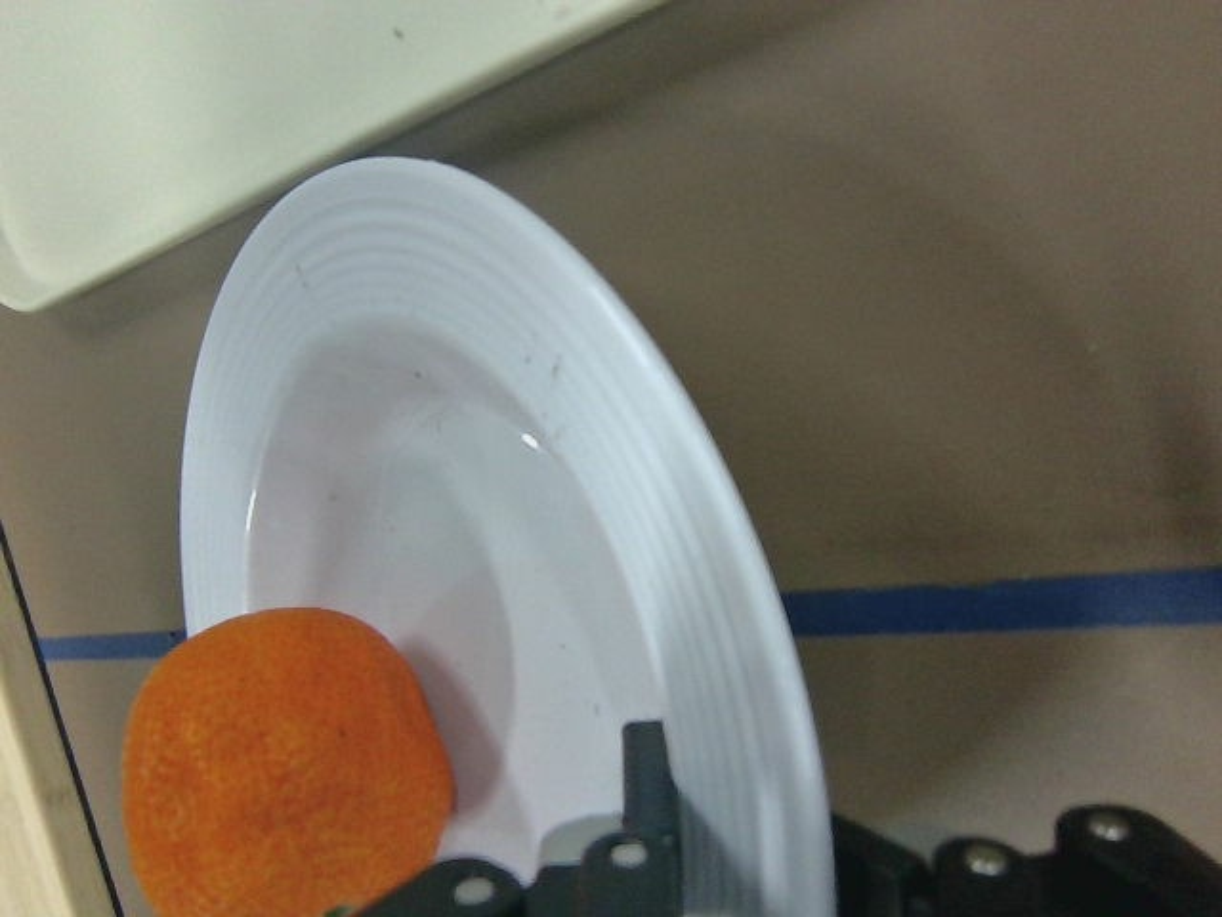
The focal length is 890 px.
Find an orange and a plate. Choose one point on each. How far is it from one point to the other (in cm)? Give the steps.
Orange: at (291, 784), depth ≈ 17.1 cm
Plate: at (447, 447), depth ≈ 19.4 cm
Offset in the image plane ≈ 7.0 cm
Depth offset = 19.4 − 17.1 = 2.3 cm
Straight-line distance = √(offset in the image plane² + depth offset²) = √(7.0² + 2.3²) = 7.4 cm
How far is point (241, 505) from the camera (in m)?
0.23
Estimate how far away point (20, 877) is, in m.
0.40
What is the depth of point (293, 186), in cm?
23.0
